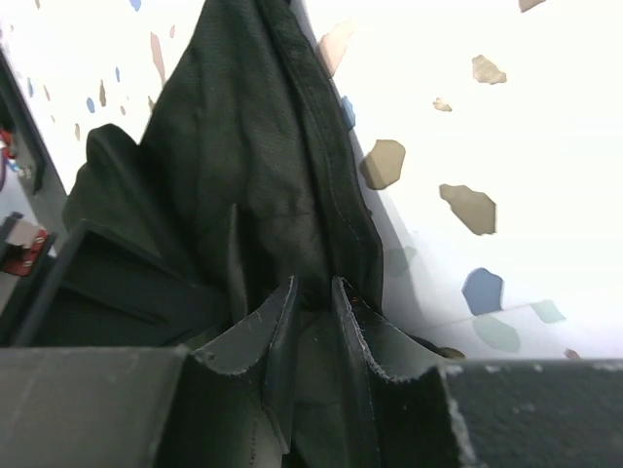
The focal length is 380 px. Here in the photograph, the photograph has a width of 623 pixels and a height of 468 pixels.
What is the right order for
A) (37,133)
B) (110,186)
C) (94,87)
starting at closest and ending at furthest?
(110,186) → (94,87) → (37,133)

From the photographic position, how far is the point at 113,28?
0.21 meters

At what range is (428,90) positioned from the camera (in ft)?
0.35

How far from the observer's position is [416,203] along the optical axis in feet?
0.39

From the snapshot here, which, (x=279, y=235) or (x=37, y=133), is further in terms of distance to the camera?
(x=37, y=133)

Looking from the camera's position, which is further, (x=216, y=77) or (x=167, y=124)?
(x=167, y=124)

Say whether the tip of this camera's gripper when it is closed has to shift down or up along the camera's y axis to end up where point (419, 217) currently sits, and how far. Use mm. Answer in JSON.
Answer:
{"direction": "up", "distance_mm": 25}

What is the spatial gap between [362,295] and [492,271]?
0.04m

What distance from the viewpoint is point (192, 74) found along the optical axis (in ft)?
0.53

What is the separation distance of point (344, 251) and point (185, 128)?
0.10 metres

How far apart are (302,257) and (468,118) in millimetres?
77

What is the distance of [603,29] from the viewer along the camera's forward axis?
3.07 inches

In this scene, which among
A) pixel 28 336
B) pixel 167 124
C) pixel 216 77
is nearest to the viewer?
pixel 28 336

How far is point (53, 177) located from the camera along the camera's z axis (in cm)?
37.1

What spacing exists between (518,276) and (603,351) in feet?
0.09

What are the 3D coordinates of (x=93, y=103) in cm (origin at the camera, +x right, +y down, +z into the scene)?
(-15.5, -9.3, 26.0)

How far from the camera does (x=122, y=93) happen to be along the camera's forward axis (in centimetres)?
22.8

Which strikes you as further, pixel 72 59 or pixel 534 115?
pixel 72 59

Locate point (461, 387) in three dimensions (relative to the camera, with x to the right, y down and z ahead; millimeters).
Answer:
(13, 13, 34)

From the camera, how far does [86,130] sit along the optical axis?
28.4cm

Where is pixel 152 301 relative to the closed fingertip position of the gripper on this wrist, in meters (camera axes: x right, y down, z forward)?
(-0.069, 0.008, 0.010)

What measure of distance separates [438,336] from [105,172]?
0.613ft

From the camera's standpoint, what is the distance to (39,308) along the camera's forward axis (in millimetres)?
123

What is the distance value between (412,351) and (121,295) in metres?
0.12

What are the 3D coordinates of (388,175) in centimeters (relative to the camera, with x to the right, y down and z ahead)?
(2.2, -2.1, 12.2)

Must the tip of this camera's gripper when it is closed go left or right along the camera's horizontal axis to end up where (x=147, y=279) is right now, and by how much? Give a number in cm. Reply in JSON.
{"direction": "left", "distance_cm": 7.1}

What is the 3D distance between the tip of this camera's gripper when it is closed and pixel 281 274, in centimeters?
1.9
